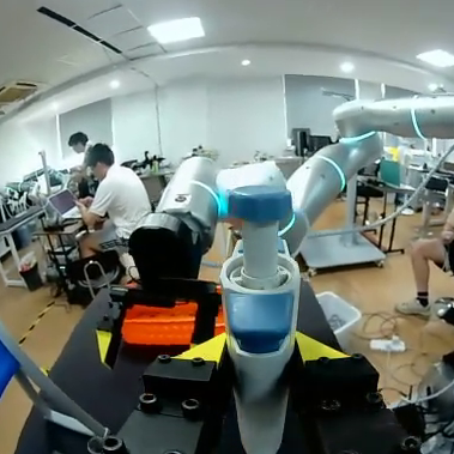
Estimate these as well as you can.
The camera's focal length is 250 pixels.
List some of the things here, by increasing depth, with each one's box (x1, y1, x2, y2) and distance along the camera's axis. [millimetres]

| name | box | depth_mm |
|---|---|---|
| orange plastic tray | [122, 302, 225, 346] | 484 |
| white plastic basket | [316, 291, 362, 351] | 1422 |
| laptop | [48, 189, 80, 219] | 1801 |
| black computer monitor | [141, 174, 167, 206] | 3730 |
| black computer monitor | [309, 135, 332, 153] | 4882 |
| black computer monitor | [291, 128, 310, 157] | 4902 |

